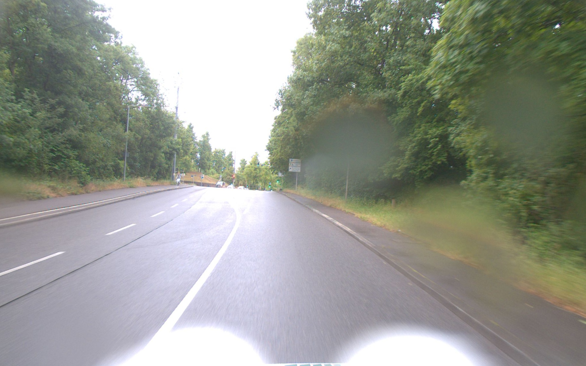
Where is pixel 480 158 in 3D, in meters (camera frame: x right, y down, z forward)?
(4.75, -0.60, 12.52)

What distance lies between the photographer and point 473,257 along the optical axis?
9.06 m

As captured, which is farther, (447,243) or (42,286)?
(447,243)

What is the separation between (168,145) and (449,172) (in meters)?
60.4

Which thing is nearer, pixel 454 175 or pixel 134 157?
pixel 454 175

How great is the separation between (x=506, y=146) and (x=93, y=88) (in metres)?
34.3

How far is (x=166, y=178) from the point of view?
78.3m

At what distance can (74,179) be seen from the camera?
103 ft

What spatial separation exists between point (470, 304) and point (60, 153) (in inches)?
1237

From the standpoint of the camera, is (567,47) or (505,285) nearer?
(505,285)

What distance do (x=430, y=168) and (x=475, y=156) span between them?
388 inches

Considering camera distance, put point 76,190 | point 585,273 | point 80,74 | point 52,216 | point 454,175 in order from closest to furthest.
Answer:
point 585,273 → point 52,216 → point 454,175 → point 76,190 → point 80,74

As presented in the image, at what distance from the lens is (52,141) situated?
27665 millimetres

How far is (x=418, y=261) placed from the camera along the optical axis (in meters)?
9.01

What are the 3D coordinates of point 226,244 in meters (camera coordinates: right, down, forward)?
(-1.55, 1.37, 11.54)

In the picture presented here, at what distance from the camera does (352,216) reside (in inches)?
766

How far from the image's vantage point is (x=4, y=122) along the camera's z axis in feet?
69.7

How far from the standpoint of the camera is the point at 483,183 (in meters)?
11.7

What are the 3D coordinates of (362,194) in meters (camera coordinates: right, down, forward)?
(4.10, 0.67, 29.05)

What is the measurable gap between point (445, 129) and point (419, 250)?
12133 mm

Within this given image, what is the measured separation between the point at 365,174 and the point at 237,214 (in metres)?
9.30

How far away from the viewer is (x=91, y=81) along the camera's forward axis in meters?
39.9

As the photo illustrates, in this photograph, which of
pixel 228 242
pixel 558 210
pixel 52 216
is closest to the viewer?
pixel 558 210
